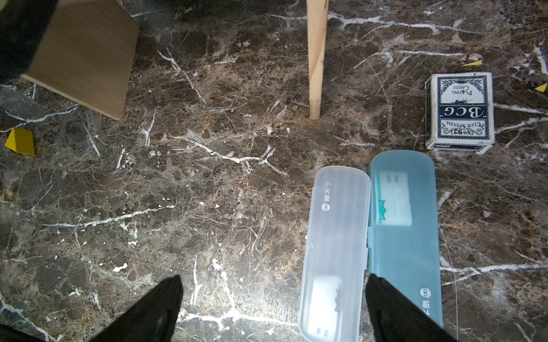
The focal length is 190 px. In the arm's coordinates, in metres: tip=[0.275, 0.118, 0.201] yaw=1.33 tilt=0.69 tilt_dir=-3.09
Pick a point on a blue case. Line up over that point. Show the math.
Blue case: pixel (406, 221)
Going straight down, the gripper lands at: (303, 240)
Gap right in the image ~ 0.131 m
Gap up in the image ~ 0.027 m
Image right, in the arm's axes = (cos(yaw), sin(yaw)) = (cos(1.33), sin(1.33)) = (0.238, 0.971)
Image up, in the arm's axes = (-sin(yaw), cos(yaw)) = (-0.971, 0.238)
Move = gap right * image right + gap up * image up = 0.131 * (0.238, 0.971) + 0.027 * (-0.971, 0.238) = (0.005, 0.134) m
Goal = tip + move = (0.275, 0.118) + (0.005, 0.134) = (0.280, 0.252) m
Distance to move = sqrt(0.005**2 + 0.134**2) = 0.134 m
Lined up to begin with (within 0.02 m)? 0.134 >= 0.02, so no
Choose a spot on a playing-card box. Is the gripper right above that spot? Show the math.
Playing-card box: pixel (459, 113)
Going straight down, the gripper lands at: (303, 240)
Gap right in the image ~ 0.204 m
Gap up in the image ~ 0.155 m
Image right, in the arm's axes = (cos(yaw), sin(yaw)) = (cos(1.33), sin(1.33)) = (0.238, 0.971)
Image up, in the arm's axes = (-sin(yaw), cos(yaw)) = (-0.971, 0.238)
Move = gap right * image right + gap up * image up = 0.204 * (0.238, 0.971) + 0.155 * (-0.971, 0.238) = (-0.102, 0.235) m
Goal = tip + move = (0.275, 0.118) + (-0.102, 0.235) = (0.173, 0.353) m
Distance to move = sqrt((-0.102)**2 + 0.235**2) = 0.256 m
Lined up (within 0.02 m)? 0.256 >= 0.02, so no
